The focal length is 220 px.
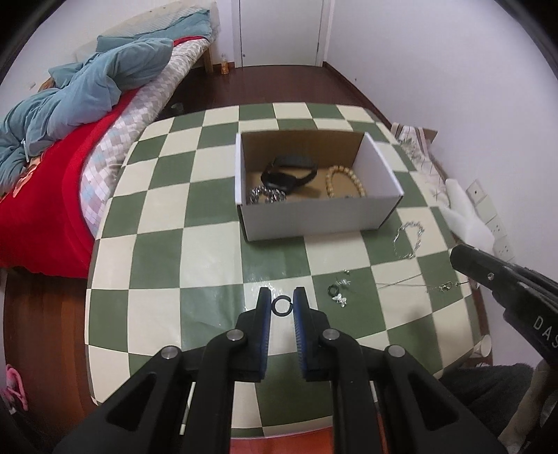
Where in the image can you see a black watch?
(289, 173)

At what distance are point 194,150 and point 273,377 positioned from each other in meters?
0.362

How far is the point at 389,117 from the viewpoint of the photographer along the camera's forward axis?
1.083 metres

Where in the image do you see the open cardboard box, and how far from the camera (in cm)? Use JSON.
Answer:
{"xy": [314, 218], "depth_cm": 22.8}

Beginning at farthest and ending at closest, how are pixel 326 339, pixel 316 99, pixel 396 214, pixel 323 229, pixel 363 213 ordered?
pixel 316 99 > pixel 396 214 > pixel 323 229 > pixel 363 213 > pixel 326 339

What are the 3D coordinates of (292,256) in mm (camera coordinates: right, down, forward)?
(13, 23, 247)

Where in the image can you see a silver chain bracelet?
(269,194)

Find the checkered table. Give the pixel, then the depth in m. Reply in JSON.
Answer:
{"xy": [216, 251], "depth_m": 0.246}

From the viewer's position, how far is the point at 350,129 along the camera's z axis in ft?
1.259

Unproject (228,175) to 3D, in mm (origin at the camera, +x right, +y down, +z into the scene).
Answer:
(-78, -91, 304)

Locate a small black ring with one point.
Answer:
(281, 306)

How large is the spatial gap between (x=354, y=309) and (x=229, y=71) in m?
2.347

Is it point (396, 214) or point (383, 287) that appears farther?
point (396, 214)

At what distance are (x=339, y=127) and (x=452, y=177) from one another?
0.734 meters

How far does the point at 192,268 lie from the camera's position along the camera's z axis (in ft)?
0.769

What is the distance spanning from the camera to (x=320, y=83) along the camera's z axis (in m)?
1.510

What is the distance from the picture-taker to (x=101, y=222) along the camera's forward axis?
0.257 m

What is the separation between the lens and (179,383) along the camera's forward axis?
0.057 m

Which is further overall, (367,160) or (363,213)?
(367,160)

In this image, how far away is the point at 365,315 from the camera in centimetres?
21.6

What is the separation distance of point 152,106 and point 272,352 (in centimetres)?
70.2

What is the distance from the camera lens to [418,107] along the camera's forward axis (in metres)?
0.796

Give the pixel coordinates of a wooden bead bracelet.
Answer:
[344,180]
